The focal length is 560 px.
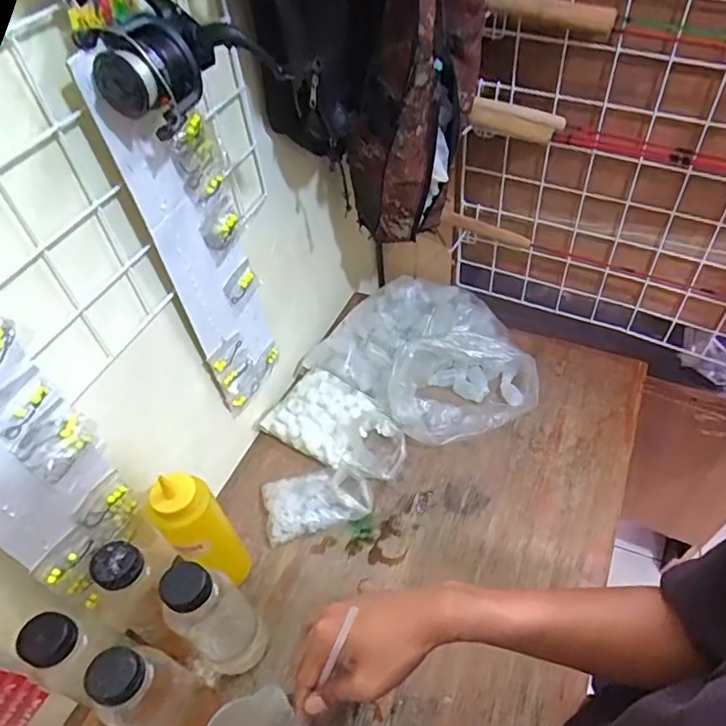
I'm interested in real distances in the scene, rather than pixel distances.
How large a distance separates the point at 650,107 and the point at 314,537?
2.110 feet

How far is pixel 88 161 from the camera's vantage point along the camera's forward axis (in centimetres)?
46.4

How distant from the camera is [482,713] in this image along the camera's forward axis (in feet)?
1.782

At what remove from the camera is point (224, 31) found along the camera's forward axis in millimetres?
438

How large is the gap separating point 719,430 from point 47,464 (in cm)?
94.7

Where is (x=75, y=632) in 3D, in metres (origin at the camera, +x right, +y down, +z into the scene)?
(-0.234, 0.223, 0.468)

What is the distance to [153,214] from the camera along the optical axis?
1.656ft

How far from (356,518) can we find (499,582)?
0.620 ft

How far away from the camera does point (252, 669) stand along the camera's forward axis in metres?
0.597

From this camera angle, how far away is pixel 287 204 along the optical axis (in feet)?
2.414

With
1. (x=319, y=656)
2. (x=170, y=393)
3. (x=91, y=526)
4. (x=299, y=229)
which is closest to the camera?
(x=319, y=656)

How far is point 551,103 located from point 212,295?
46.7 centimetres

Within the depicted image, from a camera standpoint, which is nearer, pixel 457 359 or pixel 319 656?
pixel 319 656

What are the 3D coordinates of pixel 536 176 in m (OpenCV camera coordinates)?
(0.239, -0.252, 0.780)

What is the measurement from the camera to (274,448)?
780mm

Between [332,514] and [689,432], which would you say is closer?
[332,514]

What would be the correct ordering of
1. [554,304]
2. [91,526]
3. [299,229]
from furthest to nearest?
[554,304] > [299,229] > [91,526]

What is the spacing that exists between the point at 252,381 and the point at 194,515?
20.5 cm

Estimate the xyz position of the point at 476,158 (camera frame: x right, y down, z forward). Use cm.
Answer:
(15.9, -27.9, 79.7)

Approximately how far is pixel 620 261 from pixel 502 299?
213mm

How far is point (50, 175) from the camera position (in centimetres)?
44.4

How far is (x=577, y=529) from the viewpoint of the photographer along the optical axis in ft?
2.166

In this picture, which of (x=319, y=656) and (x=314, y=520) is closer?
(x=319, y=656)
